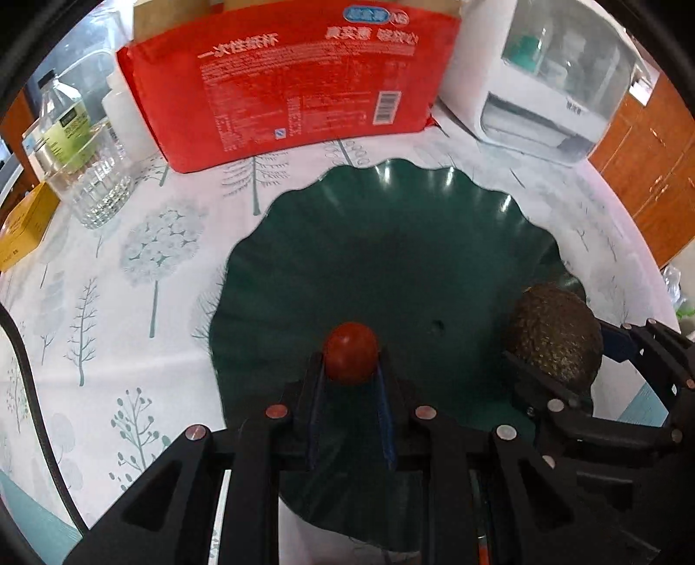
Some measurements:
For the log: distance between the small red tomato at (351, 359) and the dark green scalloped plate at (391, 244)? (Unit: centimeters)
8.8
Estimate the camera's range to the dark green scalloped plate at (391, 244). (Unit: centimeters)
16.7
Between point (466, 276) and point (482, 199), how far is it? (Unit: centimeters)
6.8
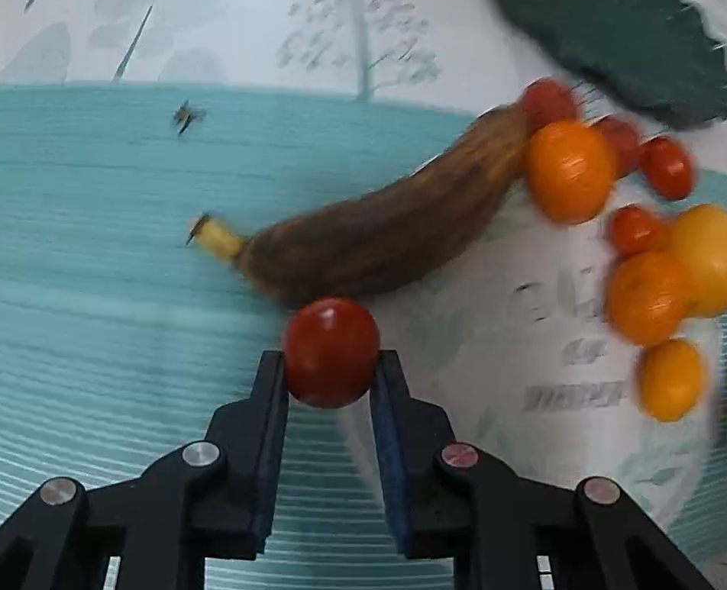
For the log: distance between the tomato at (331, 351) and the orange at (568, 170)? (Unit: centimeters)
13.0
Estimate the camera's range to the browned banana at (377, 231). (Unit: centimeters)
15.4
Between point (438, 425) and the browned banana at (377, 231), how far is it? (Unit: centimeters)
8.1
